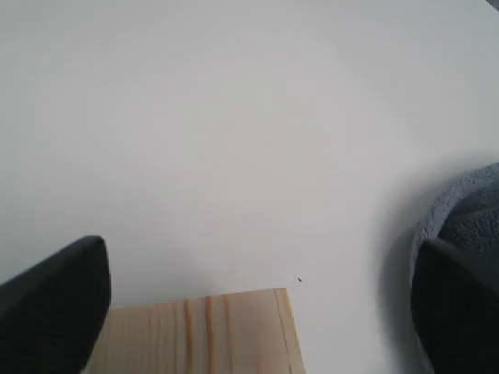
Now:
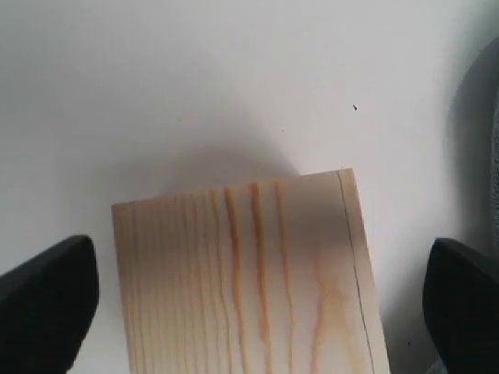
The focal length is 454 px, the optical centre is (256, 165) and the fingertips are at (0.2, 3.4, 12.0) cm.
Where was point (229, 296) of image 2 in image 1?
out of view
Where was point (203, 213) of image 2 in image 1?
[165, 320]
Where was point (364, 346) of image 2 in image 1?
out of view
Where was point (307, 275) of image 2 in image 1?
[249, 371]
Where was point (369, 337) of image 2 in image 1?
out of view
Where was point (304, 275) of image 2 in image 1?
[247, 372]
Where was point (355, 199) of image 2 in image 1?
[288, 308]
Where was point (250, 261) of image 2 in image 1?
[201, 361]
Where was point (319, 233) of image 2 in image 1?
[259, 336]
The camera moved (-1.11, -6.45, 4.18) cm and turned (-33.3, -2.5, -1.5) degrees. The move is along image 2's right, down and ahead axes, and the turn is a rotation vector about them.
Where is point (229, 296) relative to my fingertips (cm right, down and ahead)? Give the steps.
In image 1: out of view, so can't triangulate
Depth by eye ≈ 14.2 cm
Right of the camera = (x − centre x) × depth / focal length = (229 − 256) × 14.2 / 454 = -0.8 cm
Down from the camera = (y − centre y) × depth / focal length = (296 − 165) × 14.2 / 454 = 4.1 cm
Offset = (right, down, depth) − fingertips = (-0.8, 4.1, 14.2) − (0.2, 3.4, 12.0) = (-1.0, 0.7, 2.2) cm
Would closing now pinch that exact spot? no
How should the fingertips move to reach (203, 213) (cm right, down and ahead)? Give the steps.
In image 1: (165, 320)
Lens distortion: small
Corrected for the turn = (165, 320) rotated by (33.3, 2.5, 1.5) degrees = (187, 46)
Disparity in y = 46 − 213 = -167 px
Pixels from centre = 46 − 165 = -119 px
Depth = (focal length × move down − pixels from centre × move ahead) / disparity = (454 × (-6.45) − (-119) × 4.18) / (-167) = (-2928.3 − (-497.42)) / (-167) = -2430.88 / (-167) = 14.6 cm
Right of the camera = (x − centre x) × depth / focal length = (203 − 256) × 14.6 / 454 = -1.7 cm
Down from the camera = (y − centre y) × depth / focal length = (213 − 165) × 14.6 / 454 = 1.5 cm
Offset = (right, down, depth) − fingertips = (-1.7, 1.5, 14.6) − (0.2, 3.4, 12.0) = (-1.9, -1.9, 2.6) cm
Would closing now pinch that exact spot? no
